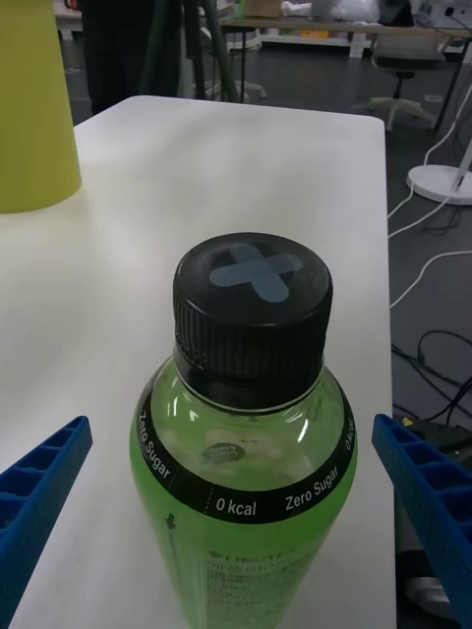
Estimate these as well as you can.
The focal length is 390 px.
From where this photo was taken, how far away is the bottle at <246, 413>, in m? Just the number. 0.077
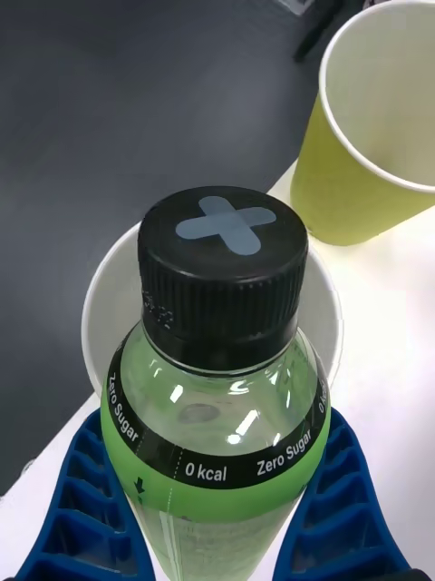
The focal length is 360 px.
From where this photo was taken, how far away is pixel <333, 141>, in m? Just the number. 0.337
